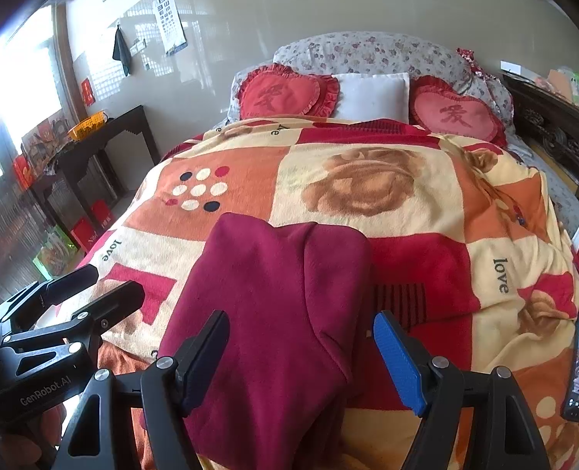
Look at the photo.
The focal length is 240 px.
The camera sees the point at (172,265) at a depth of 339 mm.
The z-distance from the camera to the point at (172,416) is 46 mm.
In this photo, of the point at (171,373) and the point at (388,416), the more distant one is the point at (388,416).
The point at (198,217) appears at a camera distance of 409 mm.
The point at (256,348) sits 161 mm from the camera.
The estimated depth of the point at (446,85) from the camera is 679 mm.
